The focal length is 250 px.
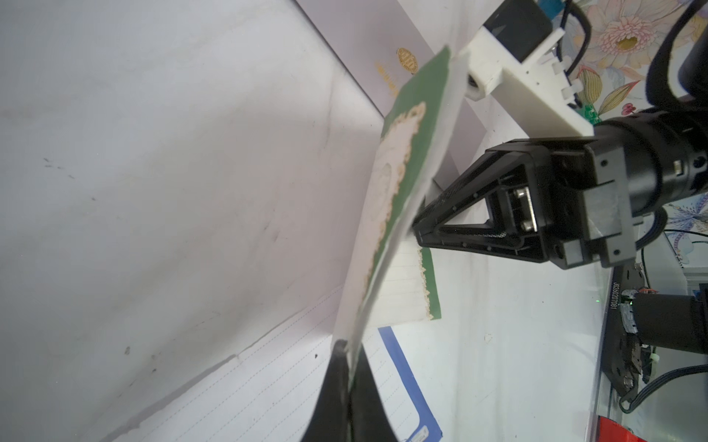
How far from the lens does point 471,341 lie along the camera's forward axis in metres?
0.21

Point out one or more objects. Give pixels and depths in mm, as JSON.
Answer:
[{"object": "lilac envelope", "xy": [367, 42], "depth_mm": 211}]

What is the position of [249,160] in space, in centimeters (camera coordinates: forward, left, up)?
(14.9, 6.1, 3.1)

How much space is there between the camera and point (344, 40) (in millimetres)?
200

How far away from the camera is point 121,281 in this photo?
11.3 centimetres

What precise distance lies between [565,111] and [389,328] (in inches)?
6.29

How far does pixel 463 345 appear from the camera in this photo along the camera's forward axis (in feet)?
0.67

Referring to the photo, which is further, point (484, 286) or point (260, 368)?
point (484, 286)

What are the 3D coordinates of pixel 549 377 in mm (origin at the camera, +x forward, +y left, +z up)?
(250, -201, -153)

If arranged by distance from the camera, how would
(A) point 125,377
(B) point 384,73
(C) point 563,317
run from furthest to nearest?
(C) point 563,317
(B) point 384,73
(A) point 125,377

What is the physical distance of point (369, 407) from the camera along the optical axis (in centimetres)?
6.4

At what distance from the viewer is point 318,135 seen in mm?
174

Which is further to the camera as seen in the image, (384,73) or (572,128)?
(384,73)

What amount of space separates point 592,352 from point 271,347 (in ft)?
1.26

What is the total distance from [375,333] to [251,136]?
0.471ft

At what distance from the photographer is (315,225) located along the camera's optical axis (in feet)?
0.53

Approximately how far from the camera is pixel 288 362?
13.9cm

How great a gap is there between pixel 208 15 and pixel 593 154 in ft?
0.74
